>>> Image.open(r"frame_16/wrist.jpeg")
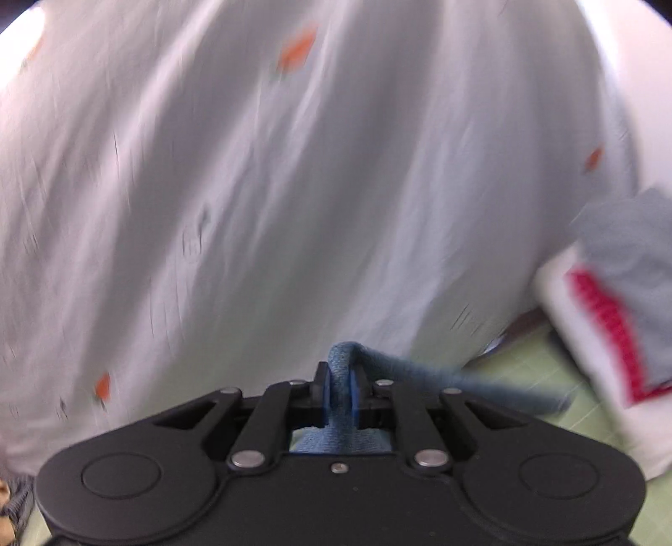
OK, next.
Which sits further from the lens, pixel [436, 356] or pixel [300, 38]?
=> pixel [436, 356]
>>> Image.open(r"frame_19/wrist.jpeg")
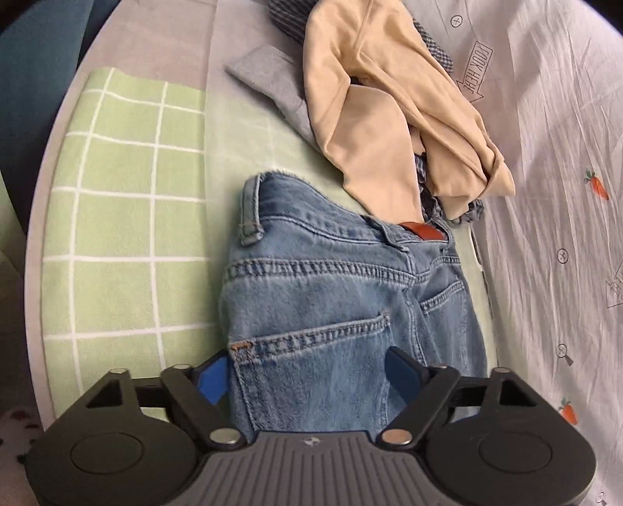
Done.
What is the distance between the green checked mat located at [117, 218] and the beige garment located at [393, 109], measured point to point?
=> 25.9 cm
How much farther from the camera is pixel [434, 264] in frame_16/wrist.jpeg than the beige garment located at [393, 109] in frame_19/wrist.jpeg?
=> 10.4 cm
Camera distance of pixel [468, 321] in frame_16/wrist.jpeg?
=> 40.3 cm
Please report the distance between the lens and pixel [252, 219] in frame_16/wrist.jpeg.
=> 32.4 cm
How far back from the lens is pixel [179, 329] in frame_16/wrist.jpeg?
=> 35.1 cm
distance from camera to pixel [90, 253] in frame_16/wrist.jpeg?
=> 29.5 cm
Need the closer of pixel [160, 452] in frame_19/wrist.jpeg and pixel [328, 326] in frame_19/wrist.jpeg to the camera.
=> pixel [160, 452] in frame_19/wrist.jpeg
